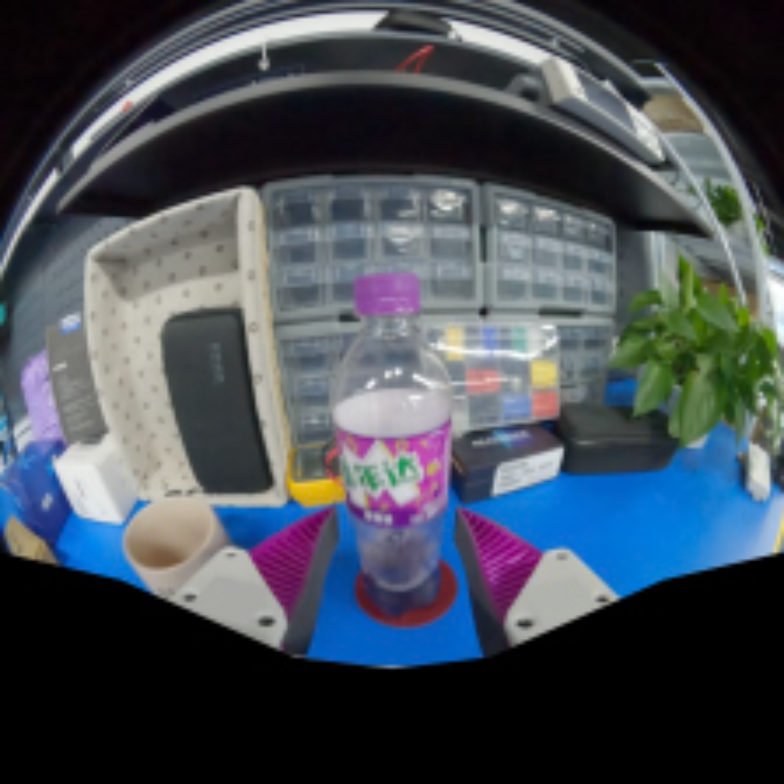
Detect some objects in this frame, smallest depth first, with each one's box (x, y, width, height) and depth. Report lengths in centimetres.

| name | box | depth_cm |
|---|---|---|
| plastic bottle | [332, 273, 120, 343] | 12.3 |
| beige cup | [122, 497, 109, 101] | 19.2 |
| red round coaster | [354, 560, 104, 66] | 21.8 |
| black case | [161, 308, 112, 186] | 25.8 |
| black case | [556, 402, 123, 70] | 31.6 |
| yellow plastic object | [287, 452, 56, 56] | 31.7 |
| clear plastic organizer box | [262, 175, 221, 147] | 32.5 |
| yellow plastic object | [444, 326, 22, 34] | 35.9 |
| clear plastic organizer box | [424, 318, 136, 116] | 36.9 |
| clear plastic organizer box | [483, 186, 133, 126] | 37.6 |
| yellow plastic object | [532, 360, 24, 28] | 37.9 |

